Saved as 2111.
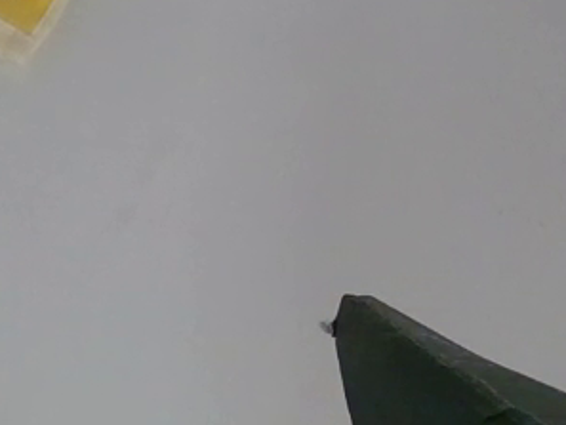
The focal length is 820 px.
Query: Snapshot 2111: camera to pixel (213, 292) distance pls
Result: About 39.2 centimeters.
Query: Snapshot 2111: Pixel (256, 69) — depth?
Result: I'd say 41.2 centimeters.
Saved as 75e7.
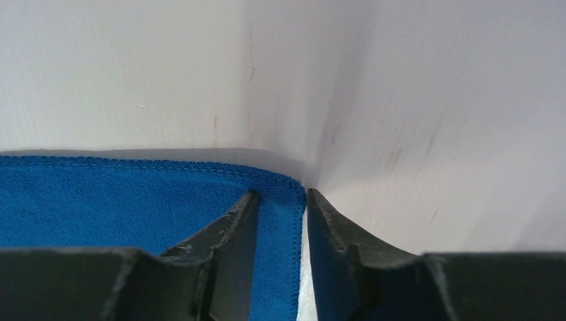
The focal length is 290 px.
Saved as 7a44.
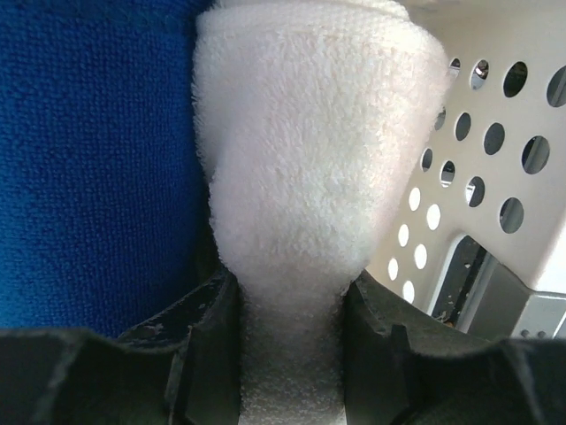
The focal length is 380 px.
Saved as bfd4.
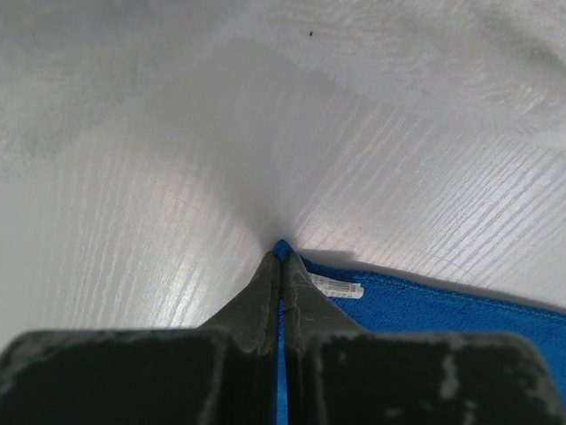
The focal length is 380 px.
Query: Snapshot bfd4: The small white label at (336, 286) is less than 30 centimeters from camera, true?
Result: yes
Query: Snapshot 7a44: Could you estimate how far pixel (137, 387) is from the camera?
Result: Somewhere near 4.9 centimeters.
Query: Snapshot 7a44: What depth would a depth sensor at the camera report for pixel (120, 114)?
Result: Looks like 9.2 centimeters.
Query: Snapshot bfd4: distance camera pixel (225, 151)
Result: Estimated at 12.1 centimeters.
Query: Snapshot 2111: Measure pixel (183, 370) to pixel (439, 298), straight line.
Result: Looks like 13.1 centimeters.
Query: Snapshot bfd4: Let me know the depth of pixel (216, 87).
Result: Its depth is about 10.9 centimeters.
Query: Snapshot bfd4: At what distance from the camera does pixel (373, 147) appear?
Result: Roughly 12.1 centimeters.
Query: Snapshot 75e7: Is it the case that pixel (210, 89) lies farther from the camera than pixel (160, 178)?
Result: no
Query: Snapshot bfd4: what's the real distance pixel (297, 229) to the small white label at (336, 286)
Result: They're about 3.1 centimeters apart.
